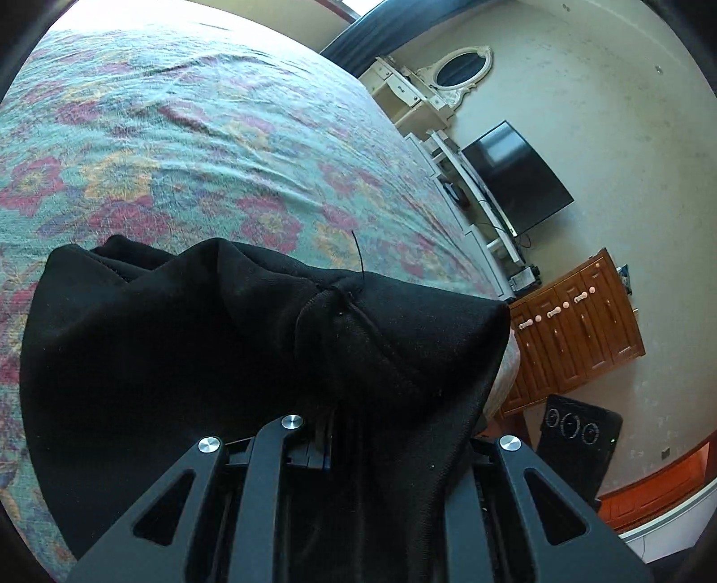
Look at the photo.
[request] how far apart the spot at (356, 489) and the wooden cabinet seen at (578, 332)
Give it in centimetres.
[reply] 154.1
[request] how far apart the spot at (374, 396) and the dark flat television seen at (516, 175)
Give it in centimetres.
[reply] 195.8
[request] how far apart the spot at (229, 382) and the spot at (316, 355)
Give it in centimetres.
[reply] 7.8
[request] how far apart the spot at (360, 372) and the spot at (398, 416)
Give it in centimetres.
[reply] 2.0
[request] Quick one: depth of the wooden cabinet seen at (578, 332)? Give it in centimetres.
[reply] 109.5
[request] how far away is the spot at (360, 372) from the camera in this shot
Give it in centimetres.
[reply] 9.3
